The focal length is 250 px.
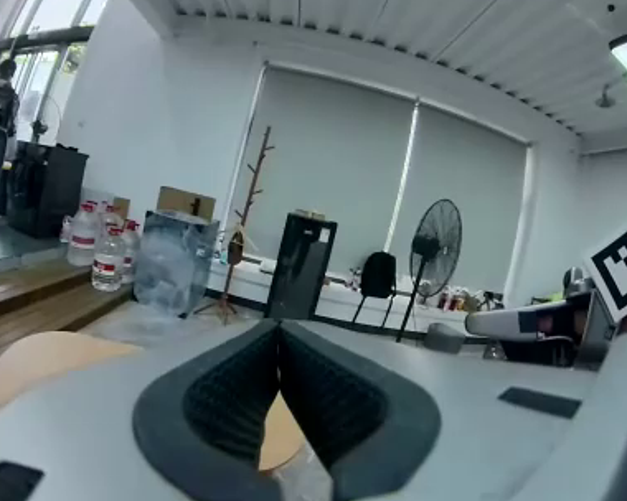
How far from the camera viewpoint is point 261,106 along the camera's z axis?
233.4 centimetres

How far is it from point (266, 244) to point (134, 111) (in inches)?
83.23

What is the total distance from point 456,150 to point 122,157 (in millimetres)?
3840

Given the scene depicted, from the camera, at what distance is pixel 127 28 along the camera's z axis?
1739 mm

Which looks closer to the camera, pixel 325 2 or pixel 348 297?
pixel 325 2

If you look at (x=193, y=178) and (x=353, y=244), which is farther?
(x=353, y=244)

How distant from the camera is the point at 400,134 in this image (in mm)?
2564

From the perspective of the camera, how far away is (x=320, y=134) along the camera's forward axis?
246.7 cm

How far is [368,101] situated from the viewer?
2.45 metres

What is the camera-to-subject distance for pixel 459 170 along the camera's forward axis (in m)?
2.72

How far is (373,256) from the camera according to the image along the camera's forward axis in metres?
2.67

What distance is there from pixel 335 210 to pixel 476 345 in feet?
7.92

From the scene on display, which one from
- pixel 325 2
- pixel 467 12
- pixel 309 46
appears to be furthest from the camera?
pixel 309 46

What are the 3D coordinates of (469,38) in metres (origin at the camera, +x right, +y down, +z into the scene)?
(1.527, -1.825, 1.624)

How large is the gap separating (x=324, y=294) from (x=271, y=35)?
2741mm

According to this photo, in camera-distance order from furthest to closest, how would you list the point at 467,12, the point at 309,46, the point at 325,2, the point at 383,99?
1. the point at 383,99
2. the point at 309,46
3. the point at 325,2
4. the point at 467,12

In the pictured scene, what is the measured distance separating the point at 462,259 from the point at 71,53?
20.628ft

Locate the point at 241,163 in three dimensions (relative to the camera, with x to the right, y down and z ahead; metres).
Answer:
(-0.745, -0.897, 2.419)

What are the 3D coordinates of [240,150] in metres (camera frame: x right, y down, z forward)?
(-0.730, -0.994, 2.288)

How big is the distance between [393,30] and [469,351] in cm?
350.5

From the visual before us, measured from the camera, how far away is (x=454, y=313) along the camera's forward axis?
277.0cm

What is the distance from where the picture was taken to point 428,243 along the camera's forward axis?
200.1cm

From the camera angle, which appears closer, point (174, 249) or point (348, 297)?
point (174, 249)
